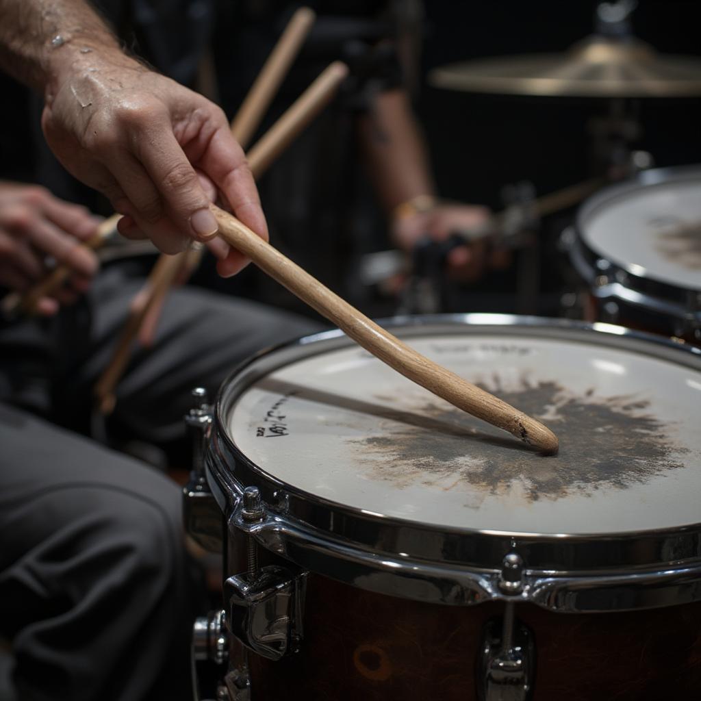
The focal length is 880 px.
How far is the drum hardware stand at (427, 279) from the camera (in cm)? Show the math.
Endpoints: (453, 233), (423, 314)
Real size: about 14.3 cm
Size in pixels = sqrt((453 - 423)^2 + (314 - 233)^2) = 86 px
Distance from the camera = focal length * real size / size in pixels = 880 * 14.3 / 86 = 146.3 cm
